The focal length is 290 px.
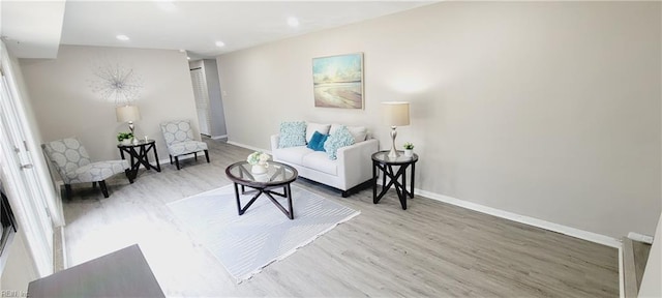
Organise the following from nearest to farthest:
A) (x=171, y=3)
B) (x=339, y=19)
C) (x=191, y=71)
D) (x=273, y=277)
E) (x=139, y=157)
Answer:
(x=273, y=277)
(x=171, y=3)
(x=339, y=19)
(x=139, y=157)
(x=191, y=71)

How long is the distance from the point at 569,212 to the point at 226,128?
7625 mm

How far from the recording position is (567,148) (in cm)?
258

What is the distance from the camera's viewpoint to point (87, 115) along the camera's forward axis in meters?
4.86

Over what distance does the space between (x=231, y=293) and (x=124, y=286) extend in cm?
112

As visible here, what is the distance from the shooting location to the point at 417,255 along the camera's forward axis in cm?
249

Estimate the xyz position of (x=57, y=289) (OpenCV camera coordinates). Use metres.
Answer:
(-1.09, 0.56, 1.14)

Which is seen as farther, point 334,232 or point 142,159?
point 142,159

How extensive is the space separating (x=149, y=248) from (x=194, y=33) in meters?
2.97

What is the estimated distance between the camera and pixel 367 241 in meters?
2.72

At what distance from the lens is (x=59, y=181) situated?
455cm

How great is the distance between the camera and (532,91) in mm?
2664

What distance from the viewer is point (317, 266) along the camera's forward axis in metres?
2.40

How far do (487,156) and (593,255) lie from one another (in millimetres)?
1169

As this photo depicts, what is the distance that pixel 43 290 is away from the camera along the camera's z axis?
113cm

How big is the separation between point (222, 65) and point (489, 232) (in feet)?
20.9

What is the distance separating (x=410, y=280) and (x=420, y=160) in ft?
5.91

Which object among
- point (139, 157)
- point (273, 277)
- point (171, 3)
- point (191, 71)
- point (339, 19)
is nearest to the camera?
point (273, 277)

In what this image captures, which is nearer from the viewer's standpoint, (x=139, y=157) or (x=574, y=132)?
(x=574, y=132)

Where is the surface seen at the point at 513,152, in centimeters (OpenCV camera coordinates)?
(184, 4, 289)

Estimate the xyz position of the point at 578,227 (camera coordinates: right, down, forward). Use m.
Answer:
(2.28, 0.72, 2.64)

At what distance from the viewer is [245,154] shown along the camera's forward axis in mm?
6305

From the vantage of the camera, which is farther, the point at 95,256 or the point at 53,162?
the point at 53,162
